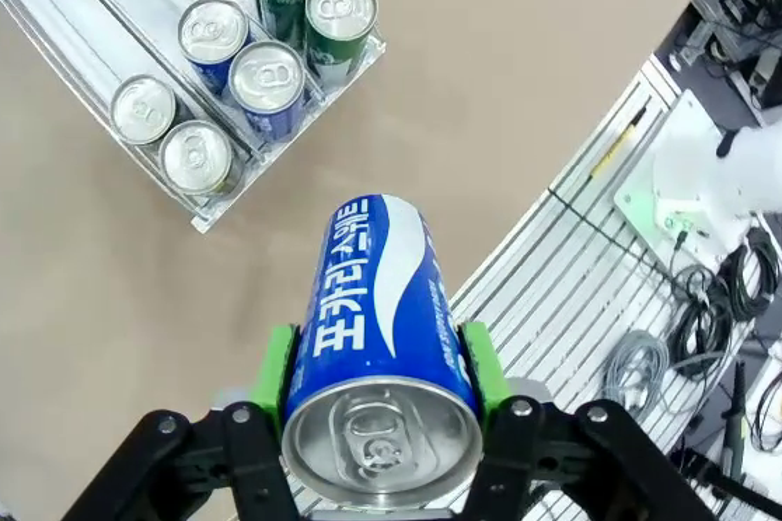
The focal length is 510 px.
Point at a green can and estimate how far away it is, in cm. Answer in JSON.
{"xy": [341, 6], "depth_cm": 34.4}
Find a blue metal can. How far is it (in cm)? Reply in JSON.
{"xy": [213, 30], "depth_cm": 32.7}
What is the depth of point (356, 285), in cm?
14.0
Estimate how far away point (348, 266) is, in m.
0.151
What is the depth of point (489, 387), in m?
0.113
